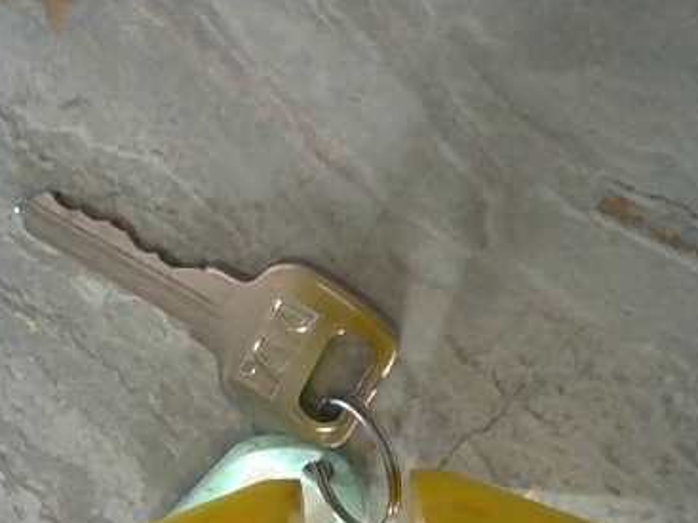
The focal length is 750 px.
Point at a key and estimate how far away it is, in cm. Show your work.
Location: (267, 328)
Opposite edges: (40, 194), (372, 398)
Apparent size = √((372 − 40)² + (398 − 194)²) = 390 px
Physical size ≈ 5.1 cm
Depth = focal length × physical size ÷ apparent size = 750 × 5.1 ÷ 390 = 9.8 cm
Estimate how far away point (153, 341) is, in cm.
10.4
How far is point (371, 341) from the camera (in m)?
0.092
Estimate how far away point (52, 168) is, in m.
0.096
